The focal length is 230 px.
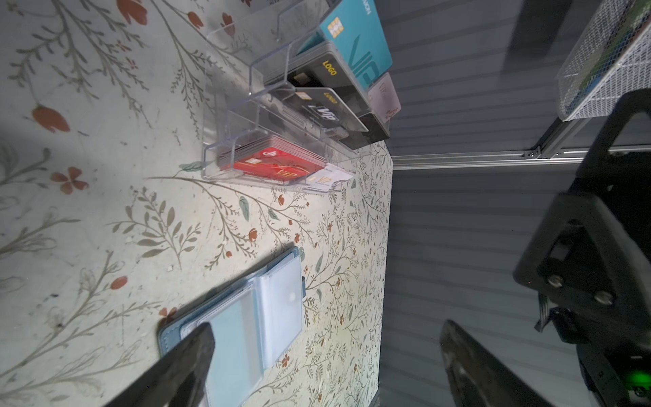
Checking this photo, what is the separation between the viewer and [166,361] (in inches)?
2.82

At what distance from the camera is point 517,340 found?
0.641 m

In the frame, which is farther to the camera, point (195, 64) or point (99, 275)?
point (195, 64)

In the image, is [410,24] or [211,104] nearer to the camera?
[211,104]

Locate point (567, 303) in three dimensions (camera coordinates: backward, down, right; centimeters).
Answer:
(-15.2, 6.2, 16.2)

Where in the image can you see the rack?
[229,116]

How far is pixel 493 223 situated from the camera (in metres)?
0.727

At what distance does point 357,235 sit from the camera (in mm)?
506

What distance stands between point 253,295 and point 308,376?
201 millimetres

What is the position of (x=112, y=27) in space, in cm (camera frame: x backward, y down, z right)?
(-12.3, -8.9, -11.5)

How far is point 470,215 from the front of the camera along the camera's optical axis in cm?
75.8

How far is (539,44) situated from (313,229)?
0.503m

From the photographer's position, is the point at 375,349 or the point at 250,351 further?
the point at 375,349

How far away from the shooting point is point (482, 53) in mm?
438

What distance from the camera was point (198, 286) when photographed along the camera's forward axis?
0.172 meters

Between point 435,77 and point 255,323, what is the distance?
56.5 cm

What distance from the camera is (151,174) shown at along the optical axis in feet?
0.467

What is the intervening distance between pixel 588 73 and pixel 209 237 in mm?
523
